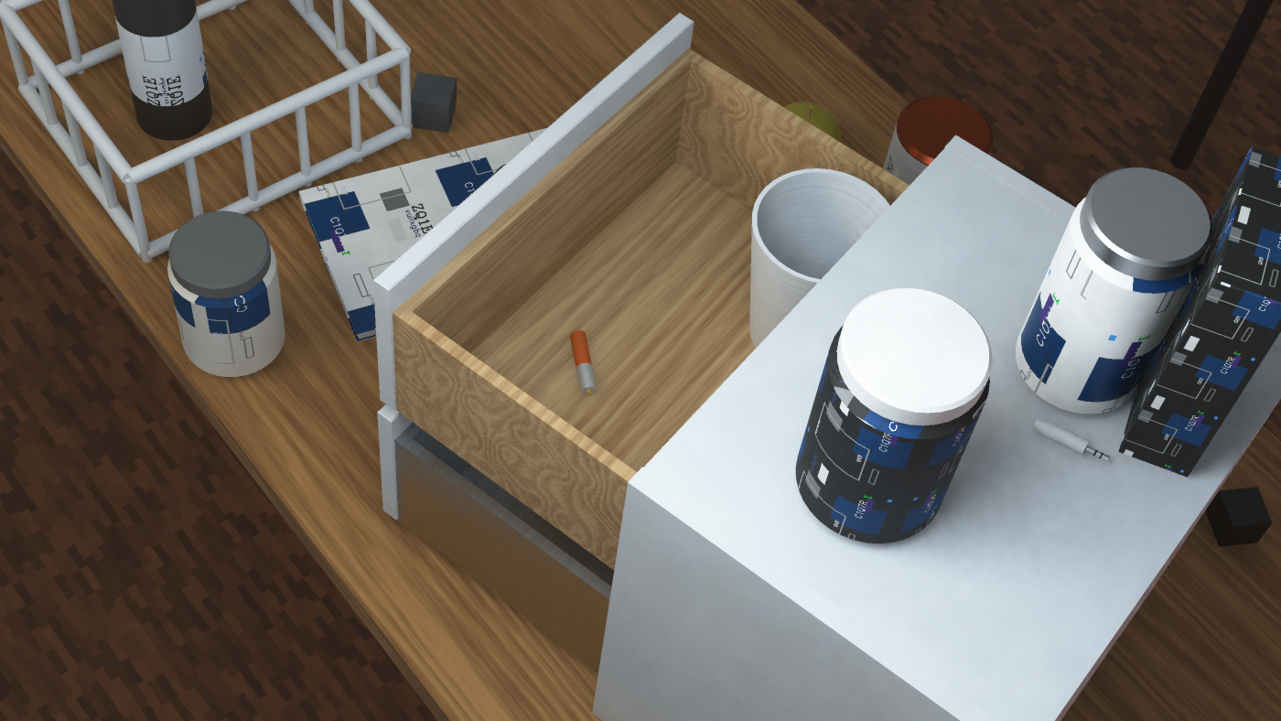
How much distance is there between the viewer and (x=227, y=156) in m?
1.45

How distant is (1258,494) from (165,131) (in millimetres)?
873

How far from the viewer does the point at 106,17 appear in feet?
4.99

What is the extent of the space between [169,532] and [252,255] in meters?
0.84

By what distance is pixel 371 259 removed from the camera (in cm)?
138.8

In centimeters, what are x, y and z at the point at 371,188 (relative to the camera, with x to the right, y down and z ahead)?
(-21.0, -13.5, 142.8)

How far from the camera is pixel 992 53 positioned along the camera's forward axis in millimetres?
2551

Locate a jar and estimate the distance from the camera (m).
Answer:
(1113, 289), 0.918 m

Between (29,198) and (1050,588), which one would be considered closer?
(1050,588)

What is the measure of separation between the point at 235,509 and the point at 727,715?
1.09 meters

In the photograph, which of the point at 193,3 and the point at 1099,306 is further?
the point at 193,3

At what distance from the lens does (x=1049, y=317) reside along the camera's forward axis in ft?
3.18

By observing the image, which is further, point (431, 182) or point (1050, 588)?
point (431, 182)

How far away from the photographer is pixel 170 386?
212.5 cm

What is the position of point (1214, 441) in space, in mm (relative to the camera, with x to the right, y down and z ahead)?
(317, 45, 1009)

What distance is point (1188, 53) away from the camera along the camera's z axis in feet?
8.48

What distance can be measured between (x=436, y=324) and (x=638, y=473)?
0.649 ft

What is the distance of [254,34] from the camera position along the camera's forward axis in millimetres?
1523
